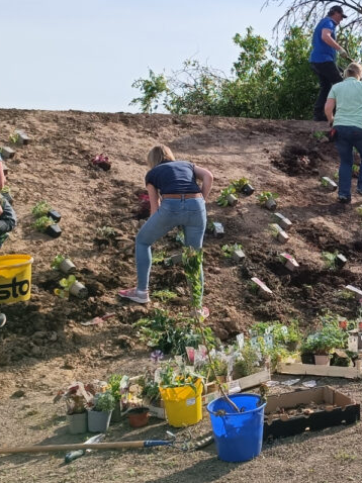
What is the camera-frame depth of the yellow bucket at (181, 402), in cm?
484.8
